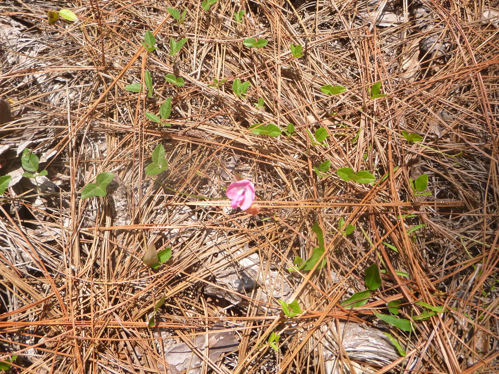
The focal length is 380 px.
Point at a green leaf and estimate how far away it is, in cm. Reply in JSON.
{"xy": [395, 321], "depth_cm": 24.3}
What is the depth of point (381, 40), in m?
0.33
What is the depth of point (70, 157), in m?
0.30
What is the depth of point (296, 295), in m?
0.26
